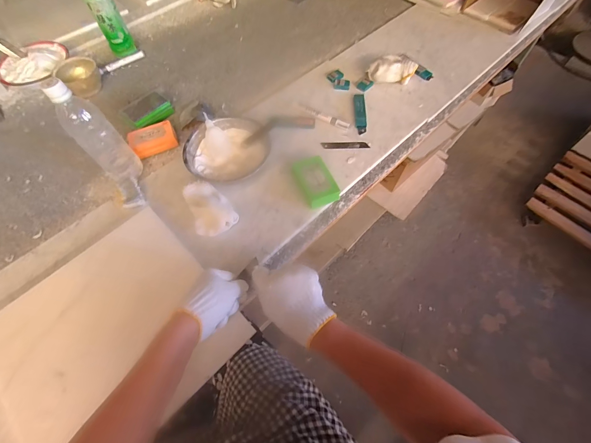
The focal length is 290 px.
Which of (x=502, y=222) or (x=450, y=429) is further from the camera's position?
(x=502, y=222)

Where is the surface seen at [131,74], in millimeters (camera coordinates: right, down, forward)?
(-424, -382, 740)

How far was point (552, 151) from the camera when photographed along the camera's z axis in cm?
147.6

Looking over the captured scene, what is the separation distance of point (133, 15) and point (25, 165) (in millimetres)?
557

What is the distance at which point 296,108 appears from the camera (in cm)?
63.3

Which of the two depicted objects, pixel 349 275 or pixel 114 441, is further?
pixel 349 275

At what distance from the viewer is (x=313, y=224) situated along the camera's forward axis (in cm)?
52.4

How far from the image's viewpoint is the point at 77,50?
774mm

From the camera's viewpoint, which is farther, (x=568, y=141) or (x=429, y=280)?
(x=568, y=141)

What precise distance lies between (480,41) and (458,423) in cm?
87.3

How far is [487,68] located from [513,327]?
3.356ft

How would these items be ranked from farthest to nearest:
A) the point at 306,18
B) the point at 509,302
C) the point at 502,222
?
the point at 502,222
the point at 509,302
the point at 306,18

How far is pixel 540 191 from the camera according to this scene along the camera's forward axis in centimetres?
135.8

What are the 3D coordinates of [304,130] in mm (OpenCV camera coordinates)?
(19, -195, 609)

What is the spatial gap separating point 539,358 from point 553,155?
101.9cm

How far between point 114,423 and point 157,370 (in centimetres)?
5.1

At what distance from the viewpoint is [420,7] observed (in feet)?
2.678

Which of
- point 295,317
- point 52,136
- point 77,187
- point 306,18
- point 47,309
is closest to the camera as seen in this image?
point 295,317

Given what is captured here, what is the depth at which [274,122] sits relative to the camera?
0.608 m

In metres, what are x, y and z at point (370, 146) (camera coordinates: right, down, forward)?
(0.156, -0.156, 0.594)

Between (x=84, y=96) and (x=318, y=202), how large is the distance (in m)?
0.621

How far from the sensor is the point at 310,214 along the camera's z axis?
0.525 meters

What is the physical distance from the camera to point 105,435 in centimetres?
24.3
